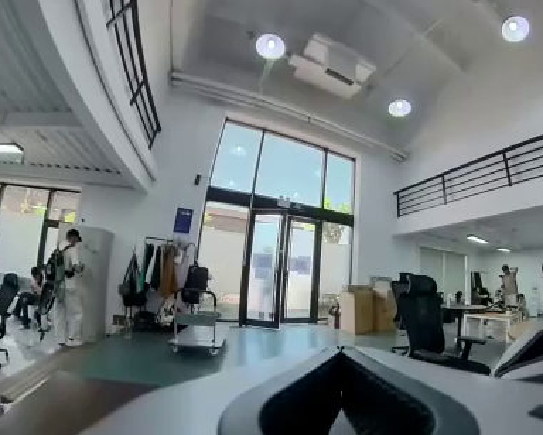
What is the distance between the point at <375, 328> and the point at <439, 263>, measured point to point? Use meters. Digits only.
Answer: 3.9
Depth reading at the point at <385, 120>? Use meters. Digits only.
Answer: 5.6
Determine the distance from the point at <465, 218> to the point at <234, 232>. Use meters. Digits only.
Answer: 4.9
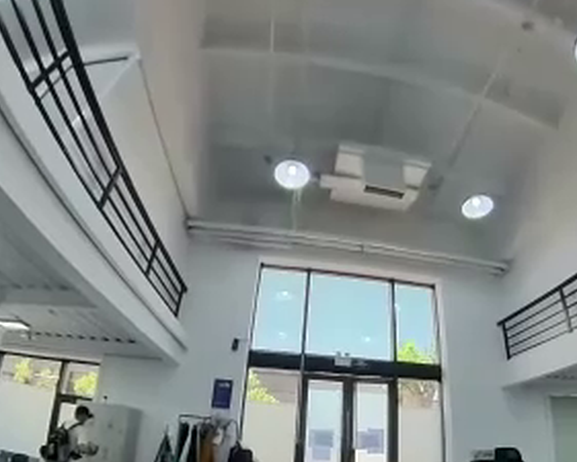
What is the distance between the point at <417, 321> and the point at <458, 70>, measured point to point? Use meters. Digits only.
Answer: 4.3
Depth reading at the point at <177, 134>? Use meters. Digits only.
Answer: 4.7
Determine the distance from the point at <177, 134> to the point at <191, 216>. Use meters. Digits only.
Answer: 1.6
